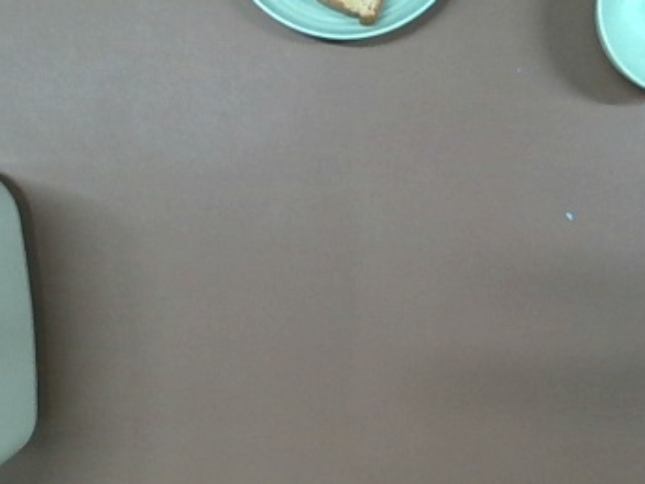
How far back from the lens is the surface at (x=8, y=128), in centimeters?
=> 61.4 centimeters.
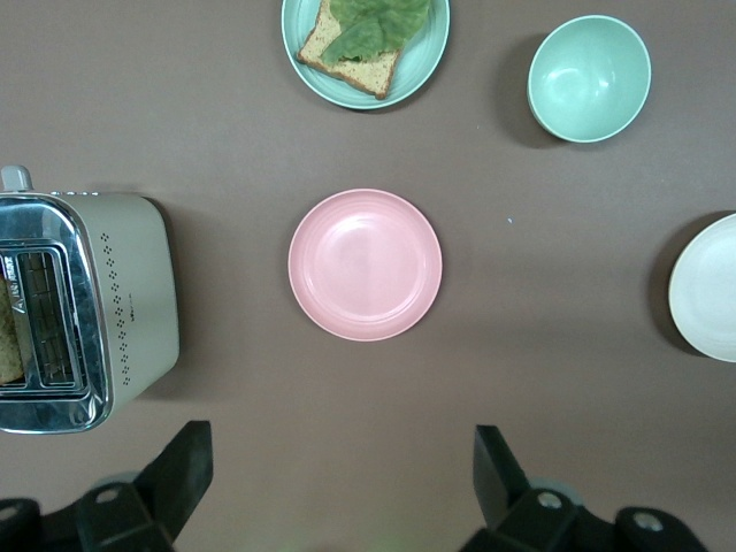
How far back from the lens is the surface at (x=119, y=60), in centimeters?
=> 55.9 centimeters.
